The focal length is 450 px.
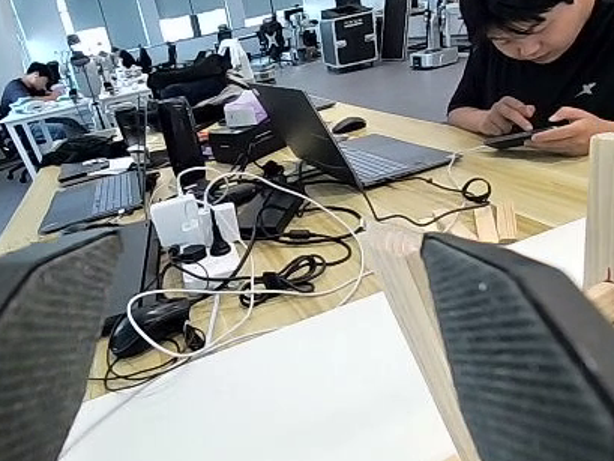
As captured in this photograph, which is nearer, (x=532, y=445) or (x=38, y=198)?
(x=532, y=445)

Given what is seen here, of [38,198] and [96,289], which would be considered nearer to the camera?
[96,289]

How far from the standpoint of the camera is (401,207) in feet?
2.724

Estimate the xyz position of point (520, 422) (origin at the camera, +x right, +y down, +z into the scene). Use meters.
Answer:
(0.030, 0.027, 0.068)

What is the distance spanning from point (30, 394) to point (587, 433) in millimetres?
74

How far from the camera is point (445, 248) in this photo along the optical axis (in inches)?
3.47

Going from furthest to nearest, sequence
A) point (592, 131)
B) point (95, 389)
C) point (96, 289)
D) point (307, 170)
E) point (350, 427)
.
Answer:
point (307, 170) → point (592, 131) → point (95, 389) → point (350, 427) → point (96, 289)

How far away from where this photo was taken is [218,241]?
2.339 feet

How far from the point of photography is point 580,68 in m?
0.957

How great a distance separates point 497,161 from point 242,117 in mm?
677

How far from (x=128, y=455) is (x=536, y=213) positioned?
647 millimetres

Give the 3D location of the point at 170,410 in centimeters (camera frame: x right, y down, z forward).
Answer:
(-13.8, 18.1, 44.8)

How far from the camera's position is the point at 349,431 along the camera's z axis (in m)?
0.401

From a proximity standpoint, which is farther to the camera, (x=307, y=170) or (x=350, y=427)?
(x=307, y=170)

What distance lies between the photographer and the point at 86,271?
8.1 cm

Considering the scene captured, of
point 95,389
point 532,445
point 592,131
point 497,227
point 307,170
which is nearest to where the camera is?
point 532,445

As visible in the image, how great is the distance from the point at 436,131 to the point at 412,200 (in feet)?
1.482

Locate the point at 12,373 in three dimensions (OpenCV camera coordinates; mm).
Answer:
(-42, 20, 61)

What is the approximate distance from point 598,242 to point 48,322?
0.334 metres

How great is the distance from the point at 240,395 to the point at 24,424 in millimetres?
414

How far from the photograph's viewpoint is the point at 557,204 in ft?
2.434

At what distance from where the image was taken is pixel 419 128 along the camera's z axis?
4.229 ft

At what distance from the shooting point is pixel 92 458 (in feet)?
1.332
